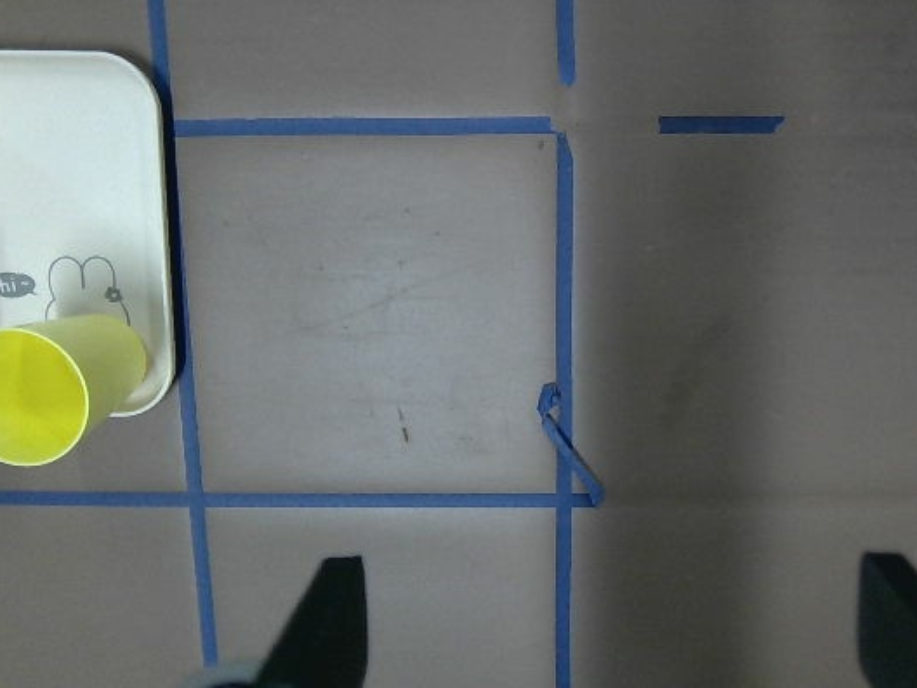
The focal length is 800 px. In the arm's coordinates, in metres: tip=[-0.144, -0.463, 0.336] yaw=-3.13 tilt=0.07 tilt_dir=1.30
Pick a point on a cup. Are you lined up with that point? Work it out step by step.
Cup: at (42, 384)
Spot straight below the gripper: (585, 274)
Error right in the image ≈ -0.323 m
Error up in the image ≈ -0.056 m
Image right, in the arm's axes = (cos(yaw), sin(yaw)) = (cos(-3.13), sin(-3.13)) = (-1.000, -0.012)
Image up, in the arm's axes = (-sin(yaw), cos(yaw)) = (0.012, -1.000)
Move = error right × image right + error up × image up = -0.323 × (-1.000, -0.012) + (-0.056) × (0.012, -1.000) = (0.322, 0.060) m
Goal = tip + move = (-0.144, -0.463) + (0.322, 0.060) = (0.178, -0.403) m
Length of the move = √(0.322² + 0.060²) = 0.328 m
Lined up (within 0.02 m)? 0.328 ≥ 0.02, so no
